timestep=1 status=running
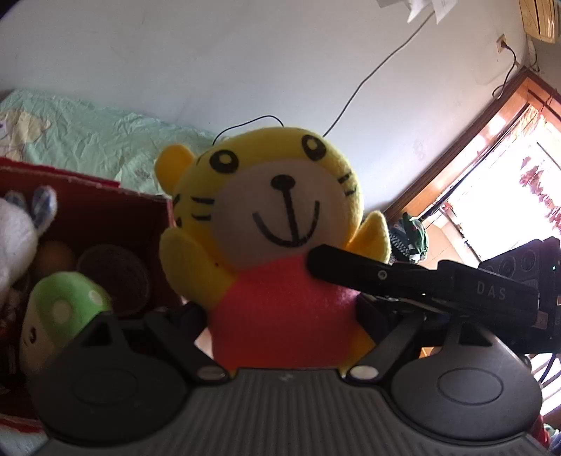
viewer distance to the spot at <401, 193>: 137 centimeters
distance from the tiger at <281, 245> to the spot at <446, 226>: 253 centimeters
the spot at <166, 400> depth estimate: 5 centimeters
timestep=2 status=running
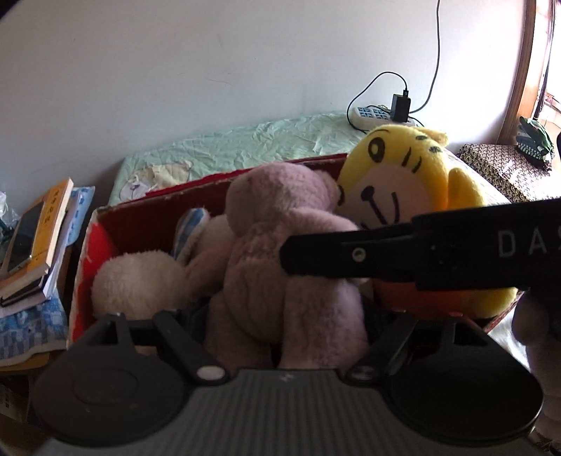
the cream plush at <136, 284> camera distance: 13 centimeters
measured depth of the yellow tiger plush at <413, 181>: 16 centimeters
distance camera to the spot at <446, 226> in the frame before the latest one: 216 centimeters
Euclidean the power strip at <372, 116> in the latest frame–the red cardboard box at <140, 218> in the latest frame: 58 centimeters
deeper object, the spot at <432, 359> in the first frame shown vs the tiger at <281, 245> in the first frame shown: the tiger at <281, 245> in the first frame shown
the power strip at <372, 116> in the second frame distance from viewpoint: 58 centimeters
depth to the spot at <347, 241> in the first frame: 13 centimeters
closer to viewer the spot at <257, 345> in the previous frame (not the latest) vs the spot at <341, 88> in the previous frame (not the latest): the spot at <257, 345> in the previous frame (not the latest)
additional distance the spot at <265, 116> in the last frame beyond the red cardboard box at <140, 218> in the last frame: 42 centimeters
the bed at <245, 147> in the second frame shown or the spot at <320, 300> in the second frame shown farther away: the bed at <245, 147> in the second frame shown
